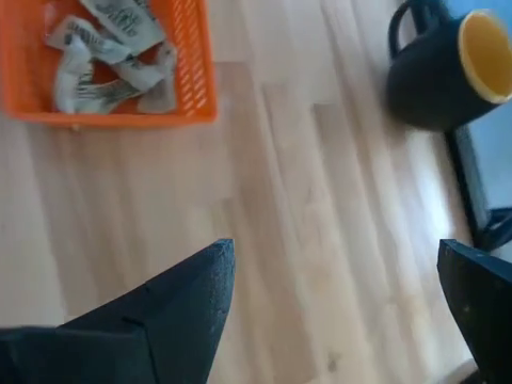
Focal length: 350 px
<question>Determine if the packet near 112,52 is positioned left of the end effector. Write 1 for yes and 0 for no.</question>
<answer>1</answer>
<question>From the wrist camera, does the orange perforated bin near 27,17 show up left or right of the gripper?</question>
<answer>left</answer>
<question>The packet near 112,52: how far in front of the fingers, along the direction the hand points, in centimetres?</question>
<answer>about 15.2 cm</answer>
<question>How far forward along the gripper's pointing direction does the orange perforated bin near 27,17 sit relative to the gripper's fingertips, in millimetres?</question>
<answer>about 162 mm</answer>
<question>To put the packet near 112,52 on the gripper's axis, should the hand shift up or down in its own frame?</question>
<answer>up</answer>
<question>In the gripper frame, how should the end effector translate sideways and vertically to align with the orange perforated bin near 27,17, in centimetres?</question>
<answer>left by 20.0 cm, up by 8.6 cm</answer>
